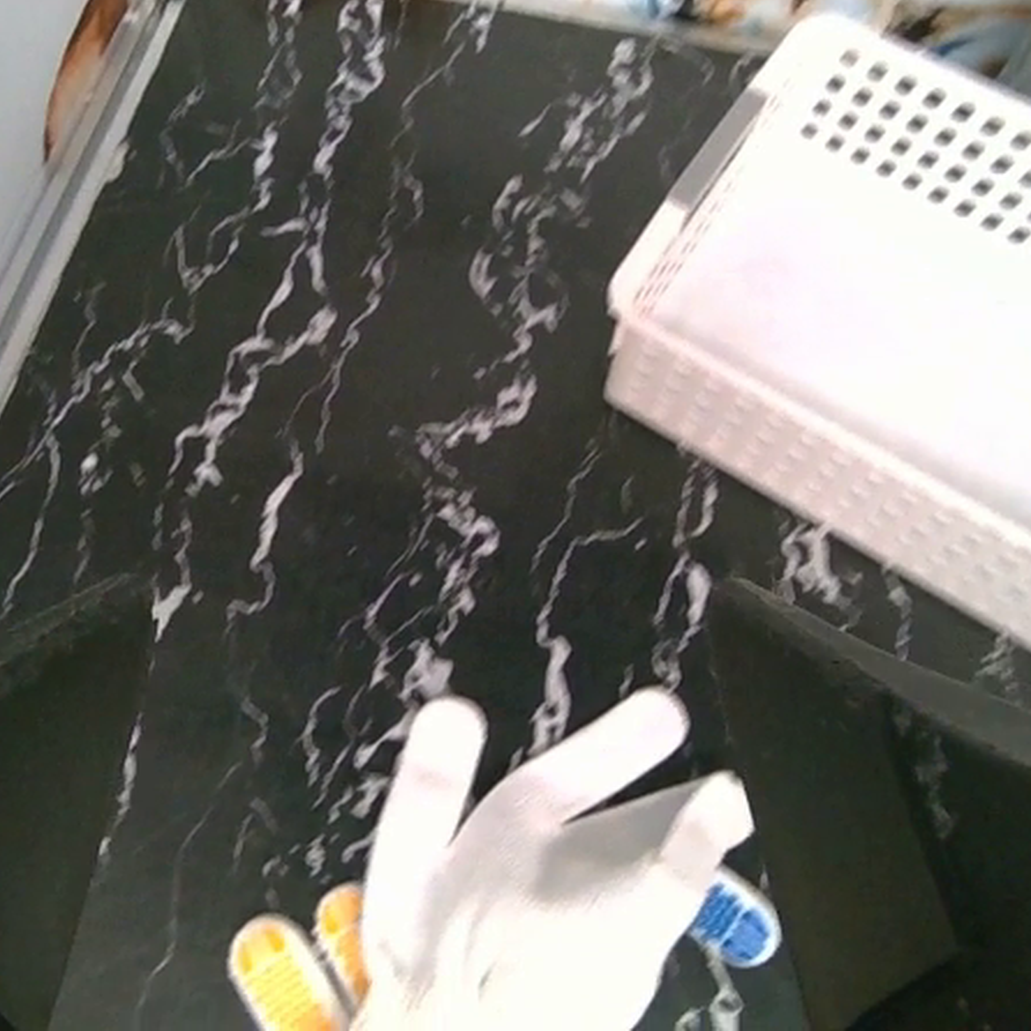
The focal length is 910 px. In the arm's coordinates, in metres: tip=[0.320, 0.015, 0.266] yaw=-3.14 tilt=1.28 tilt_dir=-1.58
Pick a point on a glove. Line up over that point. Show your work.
Glove: pixel (500, 909)
Where the gripper would land: (406, 767)
Offset right in the picture: about 0.035 m
Offset up in the picture: about -0.053 m
Picture right, in the arm's axes = (cos(yaw), sin(yaw)) = (cos(-3.14), sin(-3.14)) = (-1.000, -0.002)
Picture up, in the arm's axes = (-sin(yaw), cos(yaw)) = (0.002, -1.000)
Move = offset right * picture right + offset up * picture up = 0.035 * (-1.000, -0.002) + (-0.053) * (0.002, -1.000) = (-0.035, 0.053) m
Target = tip + move = (0.320, 0.015) + (-0.035, 0.053) = (0.285, 0.068) m
Distance to move = sqrt((-0.035)^2 + 0.053^2) = 0.064 m
Lined up before moving (within 0.02 m)? 0.064 >= 0.02, so no
